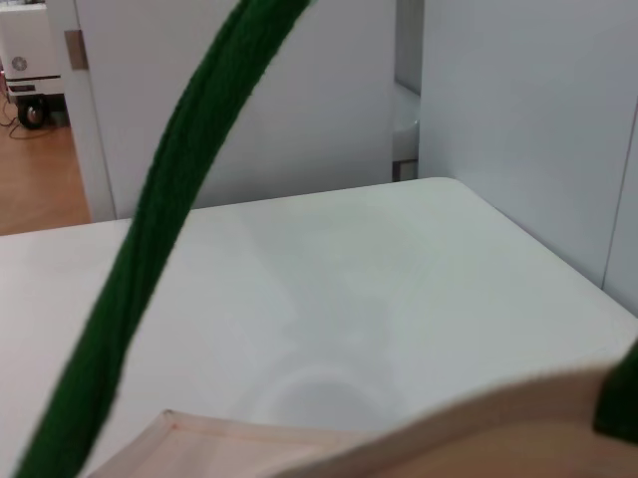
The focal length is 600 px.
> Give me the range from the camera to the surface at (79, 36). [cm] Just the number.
65.3
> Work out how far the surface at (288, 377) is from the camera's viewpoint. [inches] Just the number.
18.2
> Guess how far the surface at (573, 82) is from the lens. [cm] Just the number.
56.1
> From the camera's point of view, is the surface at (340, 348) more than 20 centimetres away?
yep
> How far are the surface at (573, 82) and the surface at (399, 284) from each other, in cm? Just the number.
24.6
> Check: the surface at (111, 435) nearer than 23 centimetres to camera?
nope
